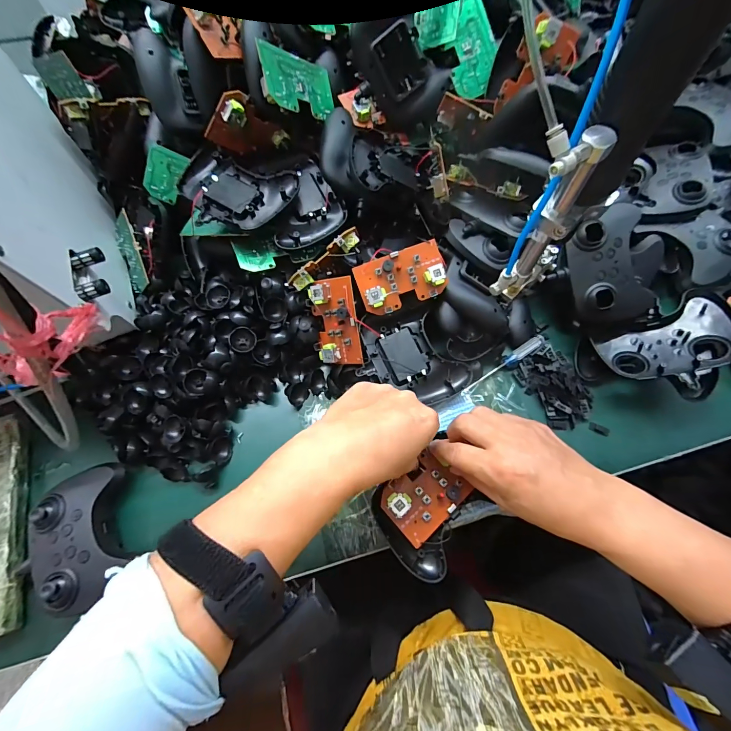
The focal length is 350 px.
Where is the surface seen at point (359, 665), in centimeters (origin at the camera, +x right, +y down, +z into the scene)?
(-0.7, 31.4, 36.8)

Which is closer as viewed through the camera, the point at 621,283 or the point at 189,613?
the point at 189,613

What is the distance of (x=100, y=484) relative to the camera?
1.118 ft

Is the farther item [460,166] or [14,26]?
[14,26]

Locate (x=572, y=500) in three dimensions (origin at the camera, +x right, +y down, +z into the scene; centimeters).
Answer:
(14.7, 9.5, 24.8)

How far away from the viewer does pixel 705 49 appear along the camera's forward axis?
15.1 centimetres

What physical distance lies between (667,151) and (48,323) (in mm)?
642

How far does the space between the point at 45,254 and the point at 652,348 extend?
0.59m

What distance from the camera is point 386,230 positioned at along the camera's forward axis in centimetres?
40.7

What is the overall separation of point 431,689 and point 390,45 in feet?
1.91

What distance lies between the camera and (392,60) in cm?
36.9

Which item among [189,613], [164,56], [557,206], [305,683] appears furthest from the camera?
[305,683]

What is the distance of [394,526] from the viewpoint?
12.36 inches

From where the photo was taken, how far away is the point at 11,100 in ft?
1.11

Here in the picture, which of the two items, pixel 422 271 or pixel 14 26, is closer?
pixel 422 271

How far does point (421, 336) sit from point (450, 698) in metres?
0.30

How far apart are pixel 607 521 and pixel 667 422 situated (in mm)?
229

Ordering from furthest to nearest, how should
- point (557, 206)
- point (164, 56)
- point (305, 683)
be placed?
point (305, 683) → point (164, 56) → point (557, 206)

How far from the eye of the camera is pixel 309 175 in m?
0.41

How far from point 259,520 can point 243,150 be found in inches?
15.40

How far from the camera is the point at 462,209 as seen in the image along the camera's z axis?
0.39m

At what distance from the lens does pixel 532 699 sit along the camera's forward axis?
243 mm

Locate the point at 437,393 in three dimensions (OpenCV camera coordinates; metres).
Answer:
(0.077, 0.030, 0.373)
